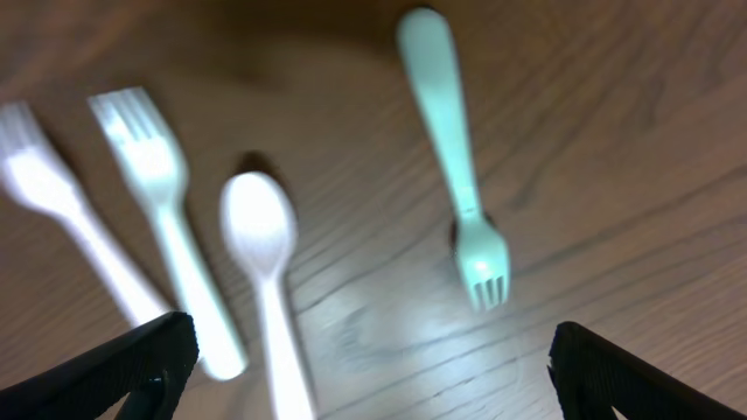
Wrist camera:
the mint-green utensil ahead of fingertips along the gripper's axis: 5 in.
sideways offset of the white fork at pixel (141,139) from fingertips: Left: 4 in.
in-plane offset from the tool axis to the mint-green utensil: Right: 1 in / up: 3 in.
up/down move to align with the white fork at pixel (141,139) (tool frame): Up: 1 in.
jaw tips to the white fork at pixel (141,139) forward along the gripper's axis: 4 in.
